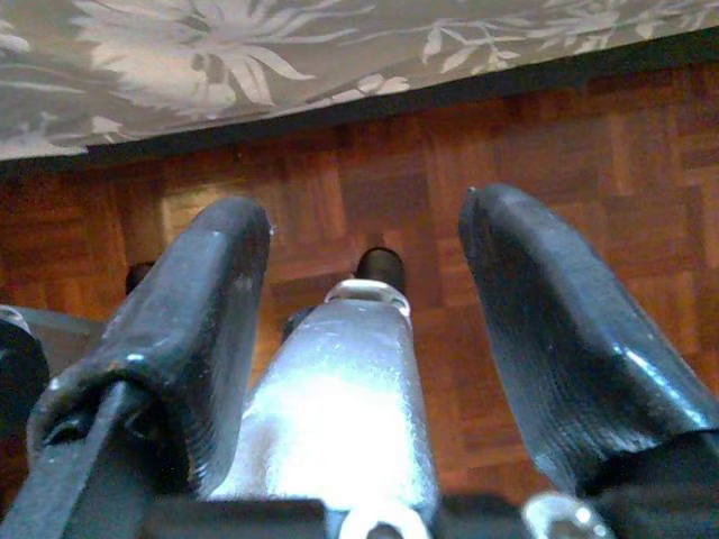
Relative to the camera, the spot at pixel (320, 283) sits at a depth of 0.693 m.
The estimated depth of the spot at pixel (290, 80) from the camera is 0.475 m.
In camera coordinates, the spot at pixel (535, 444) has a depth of 0.071 m.
